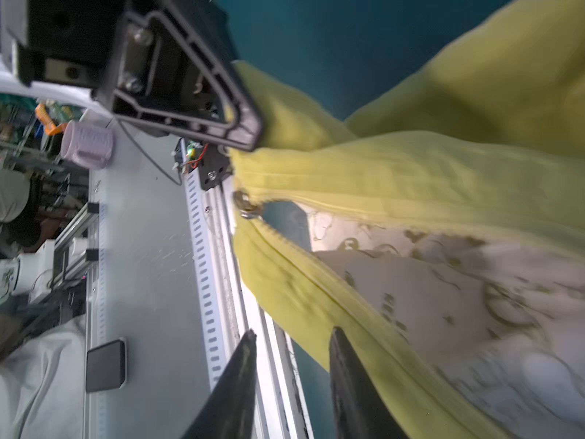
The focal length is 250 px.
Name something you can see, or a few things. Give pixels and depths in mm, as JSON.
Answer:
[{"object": "metal zipper slider", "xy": [246, 207], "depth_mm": 120}]

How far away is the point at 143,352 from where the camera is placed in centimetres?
44.6

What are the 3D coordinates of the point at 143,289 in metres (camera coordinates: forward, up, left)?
(0.469, -0.122, 0.281)

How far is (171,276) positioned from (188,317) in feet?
0.258

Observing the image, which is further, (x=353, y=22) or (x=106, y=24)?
(x=353, y=22)

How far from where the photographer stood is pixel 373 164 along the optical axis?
0.310ft

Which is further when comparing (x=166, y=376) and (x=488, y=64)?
(x=166, y=376)

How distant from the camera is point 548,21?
0.133m

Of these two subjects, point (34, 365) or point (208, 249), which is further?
point (34, 365)

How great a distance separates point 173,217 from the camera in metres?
0.436

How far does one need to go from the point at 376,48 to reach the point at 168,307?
1.496 ft

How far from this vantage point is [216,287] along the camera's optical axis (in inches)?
13.88

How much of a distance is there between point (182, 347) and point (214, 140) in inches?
14.62

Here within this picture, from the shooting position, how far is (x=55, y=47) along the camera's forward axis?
0.313 feet

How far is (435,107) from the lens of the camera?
0.181 meters

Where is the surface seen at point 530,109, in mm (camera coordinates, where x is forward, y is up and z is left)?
(165, 70, -162)

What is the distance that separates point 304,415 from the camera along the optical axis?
0.863 feet

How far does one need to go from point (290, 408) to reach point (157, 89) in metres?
0.297
